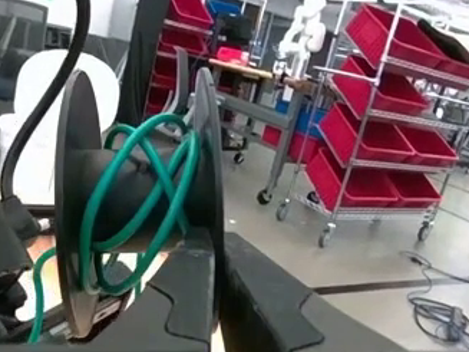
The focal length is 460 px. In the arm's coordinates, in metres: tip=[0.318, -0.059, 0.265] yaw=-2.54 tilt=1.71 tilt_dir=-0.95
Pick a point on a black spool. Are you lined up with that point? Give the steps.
Black spool: pixel (139, 196)
Spot straight below the gripper: (216, 248)
Offset right in the image ≈ -0.019 m
Offset up in the image ≈ 0.007 m
Image right, in the arm's axes = (cos(yaw), sin(yaw)) = (cos(-2.54), sin(-2.54)) = (-0.824, -0.566)
Image up, in the arm's axes = (-sin(yaw), cos(yaw)) = (0.566, -0.824)
Move = offset right · image right + offset up · image up = -0.019 · (-0.824, -0.566) + 0.007 · (0.566, -0.824) = (0.020, 0.005) m
Target = tip + move = (0.318, -0.059) + (0.020, 0.005) = (0.338, -0.054) m
Length of the move = √(0.020² + 0.005²) = 0.021 m
Lined up (within 0.02 m)? 0.021 ≥ 0.02, so no
